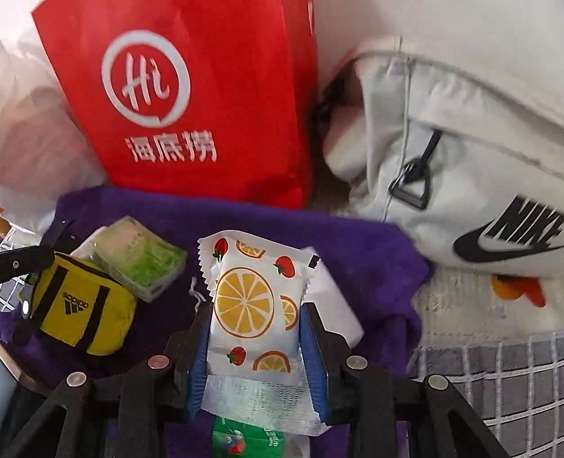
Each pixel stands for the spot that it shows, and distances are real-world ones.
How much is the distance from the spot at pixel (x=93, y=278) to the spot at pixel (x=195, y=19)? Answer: About 213 mm apart.
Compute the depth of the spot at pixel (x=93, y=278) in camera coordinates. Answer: About 191 mm.
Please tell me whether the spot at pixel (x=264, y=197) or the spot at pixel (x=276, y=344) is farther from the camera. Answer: The spot at pixel (x=264, y=197) is deeper.
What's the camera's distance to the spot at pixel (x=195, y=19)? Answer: 134 mm, roughly.
